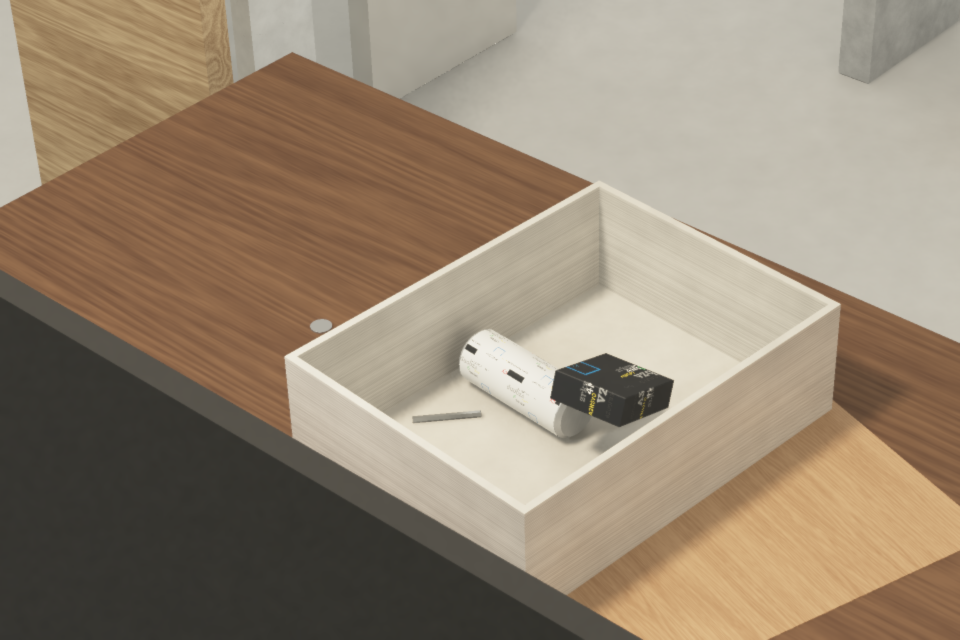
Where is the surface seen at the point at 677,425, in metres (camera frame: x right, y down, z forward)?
(0.167, 0.089, 1.834)

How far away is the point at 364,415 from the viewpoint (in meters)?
1.846

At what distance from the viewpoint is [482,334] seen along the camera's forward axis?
2031mm

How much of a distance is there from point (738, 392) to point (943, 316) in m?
1.412

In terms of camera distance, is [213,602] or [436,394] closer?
[213,602]

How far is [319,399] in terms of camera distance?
6.206 feet

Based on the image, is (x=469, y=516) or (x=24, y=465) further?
(x=469, y=516)

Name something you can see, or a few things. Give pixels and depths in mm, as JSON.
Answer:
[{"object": "coin", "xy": [321, 326], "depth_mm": 2142}, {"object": "box", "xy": [611, 389], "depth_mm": 1891}]

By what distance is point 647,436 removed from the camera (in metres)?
1.808

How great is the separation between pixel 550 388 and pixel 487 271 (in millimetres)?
146

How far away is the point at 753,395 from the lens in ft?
6.244

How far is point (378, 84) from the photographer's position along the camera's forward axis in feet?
12.180

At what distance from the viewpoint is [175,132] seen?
245.7cm

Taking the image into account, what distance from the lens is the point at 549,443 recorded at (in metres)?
1.981

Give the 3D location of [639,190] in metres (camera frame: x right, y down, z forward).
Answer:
(0.259, -0.210, 3.518)

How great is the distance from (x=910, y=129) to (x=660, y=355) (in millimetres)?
1696

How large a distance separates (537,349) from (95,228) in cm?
52.2

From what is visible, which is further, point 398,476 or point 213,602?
point 398,476
